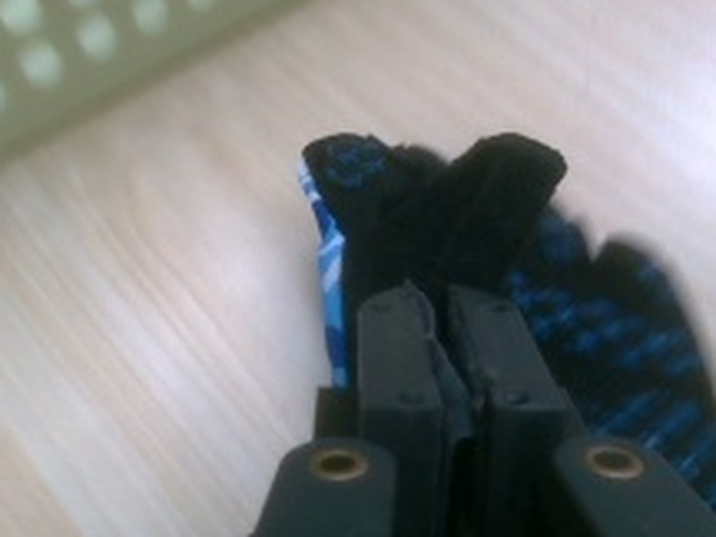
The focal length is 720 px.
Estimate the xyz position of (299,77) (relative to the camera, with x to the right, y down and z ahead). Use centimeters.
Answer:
(-1.6, -5.3, 20.2)

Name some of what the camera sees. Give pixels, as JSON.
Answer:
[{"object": "black-and-blue cloth", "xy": [608, 326]}]

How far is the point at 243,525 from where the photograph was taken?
141mm

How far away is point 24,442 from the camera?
0.147 m

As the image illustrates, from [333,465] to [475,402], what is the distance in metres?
0.020

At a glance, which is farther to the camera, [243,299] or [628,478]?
[243,299]

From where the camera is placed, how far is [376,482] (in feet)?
0.220

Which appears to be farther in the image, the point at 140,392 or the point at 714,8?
the point at 714,8

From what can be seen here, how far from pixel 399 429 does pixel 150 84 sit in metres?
0.151

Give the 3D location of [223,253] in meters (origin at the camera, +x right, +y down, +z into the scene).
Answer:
(-0.032, -0.003, 0.172)

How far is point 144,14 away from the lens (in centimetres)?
18.0

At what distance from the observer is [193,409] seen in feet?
0.501

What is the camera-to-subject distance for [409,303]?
10.3 centimetres

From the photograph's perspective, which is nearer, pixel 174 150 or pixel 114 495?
pixel 114 495

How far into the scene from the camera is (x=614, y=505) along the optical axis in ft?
0.209

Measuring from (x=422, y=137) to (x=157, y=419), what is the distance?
0.099 metres

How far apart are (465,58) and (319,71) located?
0.139ft

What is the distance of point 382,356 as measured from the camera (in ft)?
0.286
